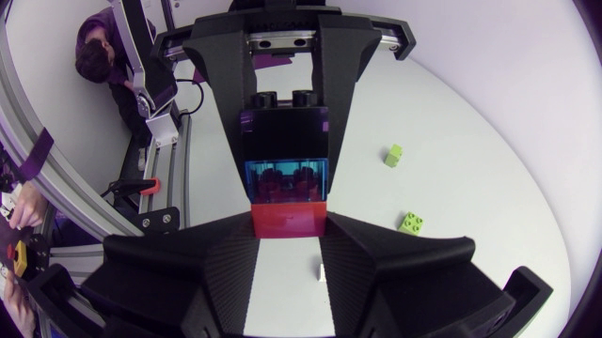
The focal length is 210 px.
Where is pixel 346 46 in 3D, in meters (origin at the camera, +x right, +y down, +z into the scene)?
(0.024, -0.050, 0.085)

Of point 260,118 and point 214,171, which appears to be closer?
point 260,118

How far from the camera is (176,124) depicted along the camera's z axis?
0.39m

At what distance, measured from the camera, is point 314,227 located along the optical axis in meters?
0.10

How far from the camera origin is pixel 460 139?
0.43 metres

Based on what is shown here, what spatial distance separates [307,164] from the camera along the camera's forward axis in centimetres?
8.3

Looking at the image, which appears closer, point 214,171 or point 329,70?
point 329,70

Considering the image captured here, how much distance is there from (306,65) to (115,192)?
65.5 cm

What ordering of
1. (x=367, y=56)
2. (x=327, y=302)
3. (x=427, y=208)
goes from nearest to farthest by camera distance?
(x=367, y=56) → (x=327, y=302) → (x=427, y=208)

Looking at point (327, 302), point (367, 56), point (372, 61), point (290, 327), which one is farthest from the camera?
point (372, 61)

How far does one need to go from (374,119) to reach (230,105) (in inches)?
17.60

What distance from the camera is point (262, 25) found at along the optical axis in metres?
0.10

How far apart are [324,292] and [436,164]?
33.5 cm

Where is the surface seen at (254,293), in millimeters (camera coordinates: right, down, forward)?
(-52, 181, 242)

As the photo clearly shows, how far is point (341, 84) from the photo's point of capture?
0.286 ft

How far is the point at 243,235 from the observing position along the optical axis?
7.6 centimetres

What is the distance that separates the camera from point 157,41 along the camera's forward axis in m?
0.10

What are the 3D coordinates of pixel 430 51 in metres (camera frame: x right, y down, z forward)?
(0.553, -0.432, 0.653)

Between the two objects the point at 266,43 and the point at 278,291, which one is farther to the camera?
the point at 278,291

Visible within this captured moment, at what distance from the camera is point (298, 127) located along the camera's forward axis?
0.255ft

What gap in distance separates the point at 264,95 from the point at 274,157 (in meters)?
0.02

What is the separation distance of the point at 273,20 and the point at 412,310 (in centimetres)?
13.0

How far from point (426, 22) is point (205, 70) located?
0.91m
